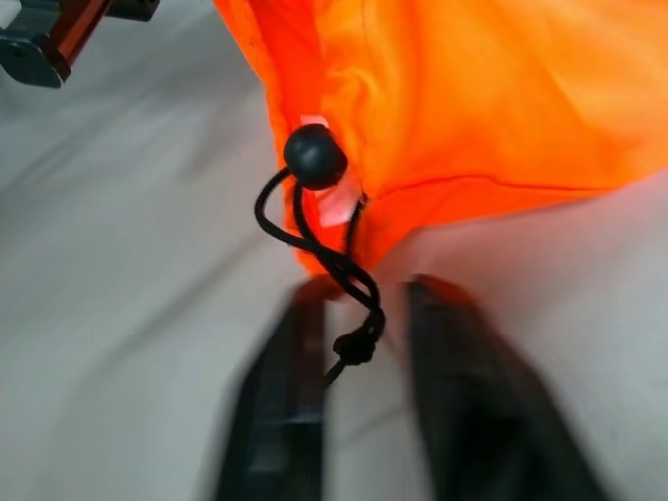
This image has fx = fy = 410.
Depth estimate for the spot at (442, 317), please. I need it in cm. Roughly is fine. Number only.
8
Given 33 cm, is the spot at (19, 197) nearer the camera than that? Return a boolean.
True
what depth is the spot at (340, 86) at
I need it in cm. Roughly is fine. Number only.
9
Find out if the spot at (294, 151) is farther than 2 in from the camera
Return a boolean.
True
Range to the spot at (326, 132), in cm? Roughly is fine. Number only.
9
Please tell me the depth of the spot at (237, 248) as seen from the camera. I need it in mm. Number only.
153
